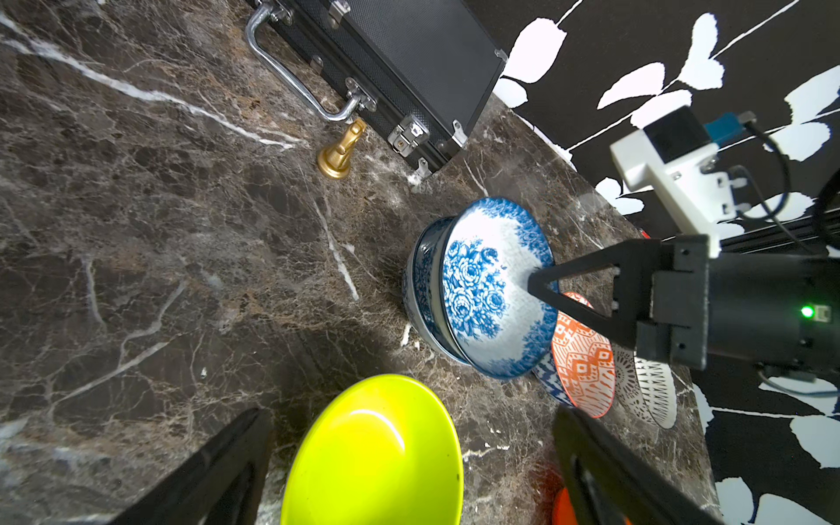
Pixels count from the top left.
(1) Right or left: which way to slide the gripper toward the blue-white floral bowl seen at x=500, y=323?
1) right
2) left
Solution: 1
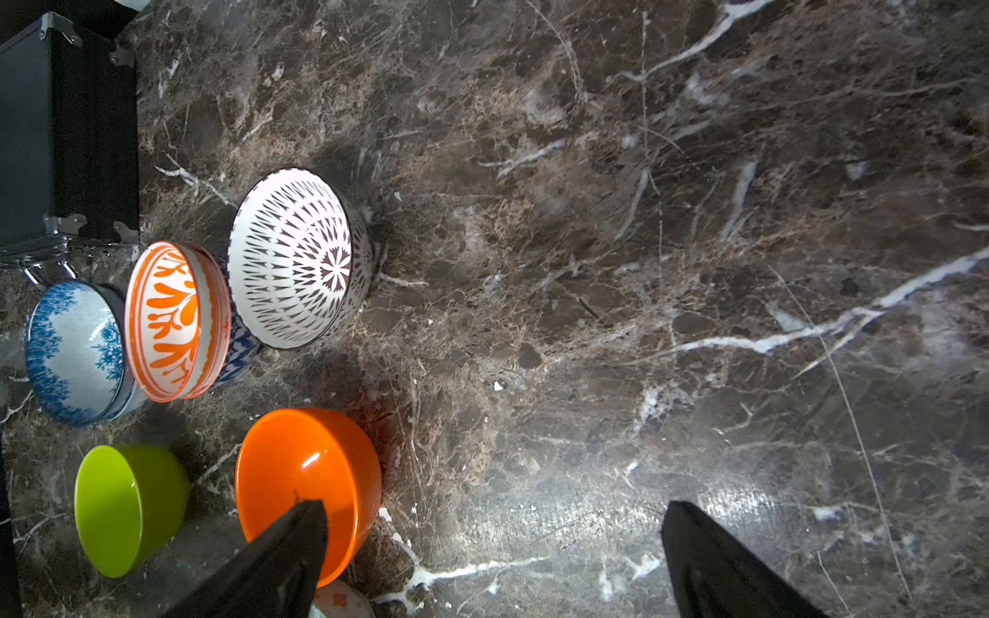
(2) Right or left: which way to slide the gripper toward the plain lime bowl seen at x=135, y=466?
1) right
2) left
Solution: 2
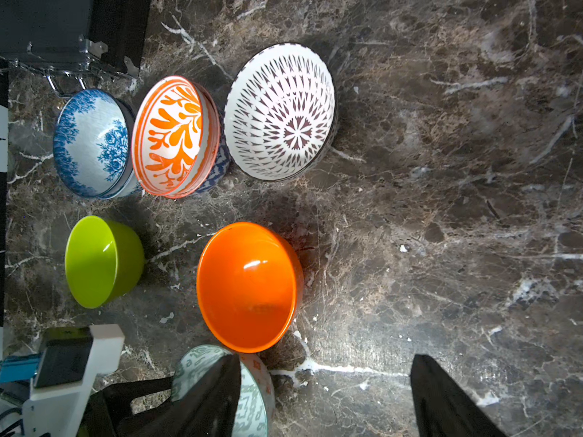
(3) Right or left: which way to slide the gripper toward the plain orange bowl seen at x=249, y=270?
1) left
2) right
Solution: 1
